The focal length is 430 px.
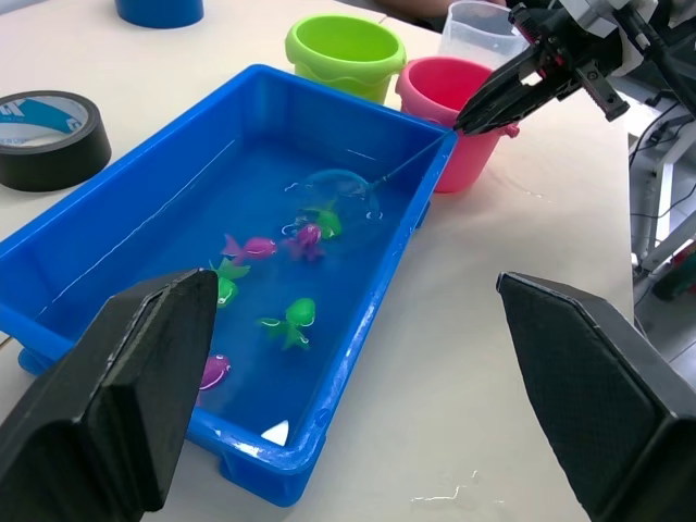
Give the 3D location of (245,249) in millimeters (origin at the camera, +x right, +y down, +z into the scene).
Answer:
(-75, -8, 317)

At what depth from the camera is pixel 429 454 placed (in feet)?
0.82

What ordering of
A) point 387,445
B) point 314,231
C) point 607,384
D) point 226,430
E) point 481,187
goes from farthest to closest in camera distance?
1. point 481,187
2. point 314,231
3. point 387,445
4. point 226,430
5. point 607,384

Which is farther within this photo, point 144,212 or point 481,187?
point 481,187

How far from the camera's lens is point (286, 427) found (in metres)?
0.24

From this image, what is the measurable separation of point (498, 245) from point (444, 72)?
0.595ft

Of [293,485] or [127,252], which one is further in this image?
[127,252]

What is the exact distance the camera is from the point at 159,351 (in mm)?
66

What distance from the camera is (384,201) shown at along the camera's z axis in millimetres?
379

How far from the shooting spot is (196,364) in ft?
0.28

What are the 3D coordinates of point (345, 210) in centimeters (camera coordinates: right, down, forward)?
(-0.1, -4.2, 36.5)

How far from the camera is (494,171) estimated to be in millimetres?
464

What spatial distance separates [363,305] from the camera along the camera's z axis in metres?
0.22

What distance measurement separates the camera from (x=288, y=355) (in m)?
0.27

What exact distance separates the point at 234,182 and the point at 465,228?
0.21 meters

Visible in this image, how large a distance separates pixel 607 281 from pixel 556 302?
360 millimetres

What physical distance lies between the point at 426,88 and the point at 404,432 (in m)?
0.32

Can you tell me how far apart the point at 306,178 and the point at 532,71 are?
0.20 metres

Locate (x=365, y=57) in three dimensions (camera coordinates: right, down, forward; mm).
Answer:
(22, -221, 463)

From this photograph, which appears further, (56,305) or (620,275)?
(620,275)

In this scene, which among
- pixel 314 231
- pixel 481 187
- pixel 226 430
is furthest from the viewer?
pixel 481 187

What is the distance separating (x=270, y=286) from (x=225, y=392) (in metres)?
0.08

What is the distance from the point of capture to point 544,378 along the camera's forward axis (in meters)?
0.08
